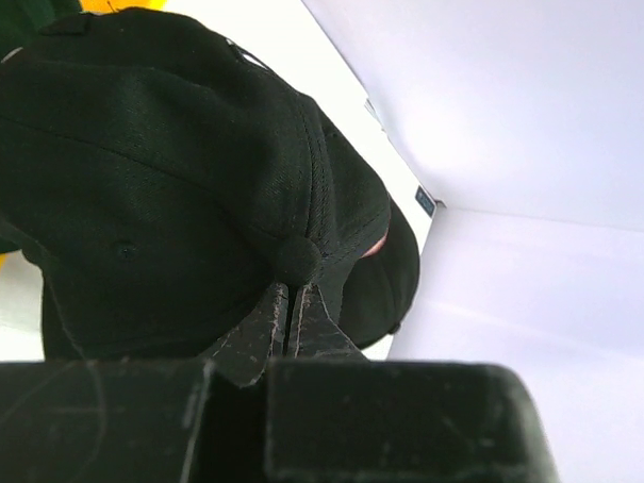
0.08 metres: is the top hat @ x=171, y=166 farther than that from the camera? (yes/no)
yes
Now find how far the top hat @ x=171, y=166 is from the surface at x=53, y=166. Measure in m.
Straight line: 0.039 metres.
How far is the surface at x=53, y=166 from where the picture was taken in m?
The depth is 0.136 metres.
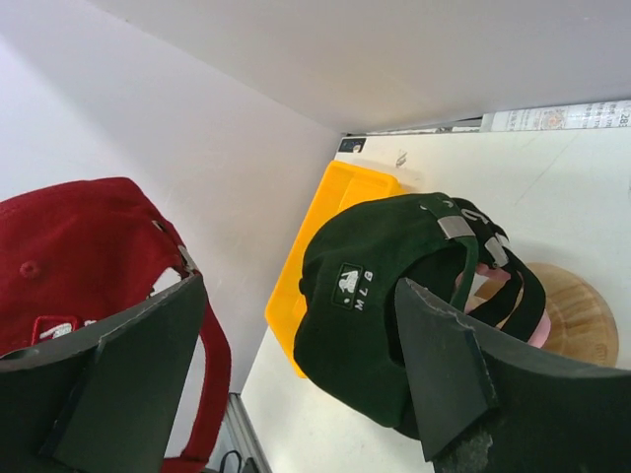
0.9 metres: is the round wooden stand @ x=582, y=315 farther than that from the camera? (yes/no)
no
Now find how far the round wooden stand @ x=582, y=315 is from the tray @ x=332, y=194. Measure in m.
Straight line: 0.551 metres.
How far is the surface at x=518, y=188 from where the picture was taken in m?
The depth is 0.481 metres.
